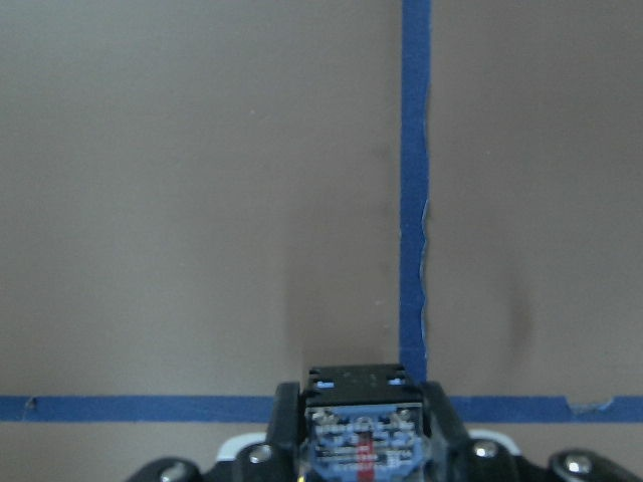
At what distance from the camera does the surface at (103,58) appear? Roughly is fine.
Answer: 16 cm.
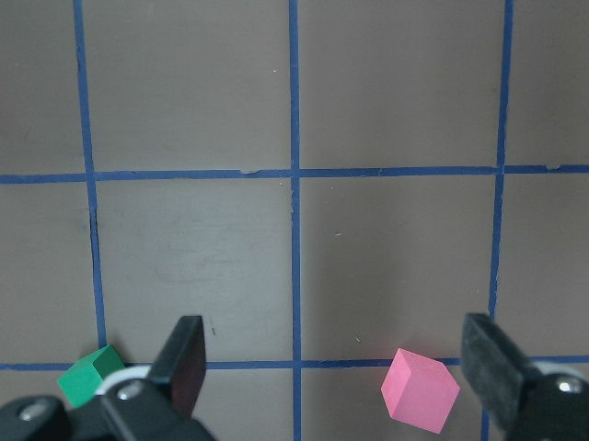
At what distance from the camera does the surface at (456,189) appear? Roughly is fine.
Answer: 50 cm.
